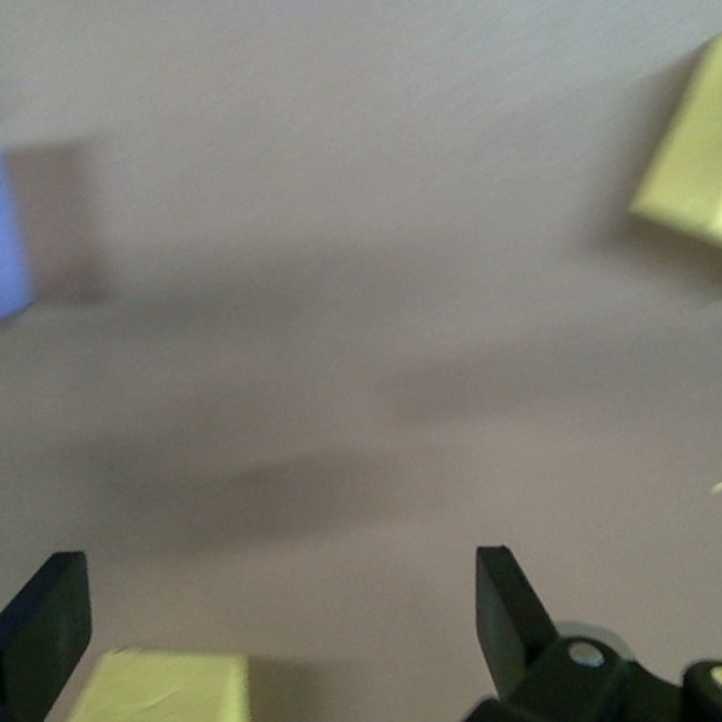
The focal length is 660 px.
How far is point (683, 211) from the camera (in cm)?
20.2
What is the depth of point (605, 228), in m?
0.239
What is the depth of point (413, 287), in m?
0.249
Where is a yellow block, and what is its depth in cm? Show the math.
Location: (138, 687)
Edges: (87, 686), (247, 686)
Size in the image = 247 − 87 = 160 px
Actual size ≈ 7.0 cm
Distance = focal length × actual size ÷ size in the image = 660 × 7.0 ÷ 160 = 28.9 cm
